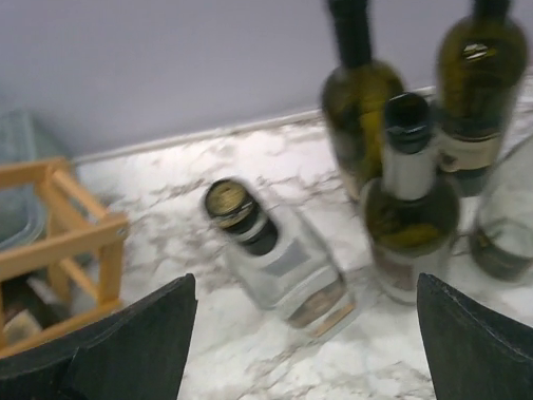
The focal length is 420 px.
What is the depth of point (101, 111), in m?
0.561
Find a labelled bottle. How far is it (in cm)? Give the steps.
Position in the image: (482, 59)
Endpoints: (437, 86), (518, 86)
Apparent size = 518 − 437 = 81 px
Actual size ≈ 6.4 cm
Depth = focal length × actual size ÷ apparent size = 420 × 6.4 ÷ 81 = 33.2 cm
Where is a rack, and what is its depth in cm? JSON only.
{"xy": [96, 231], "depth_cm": 35.5}
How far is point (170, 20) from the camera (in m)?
0.447
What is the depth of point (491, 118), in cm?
35.4
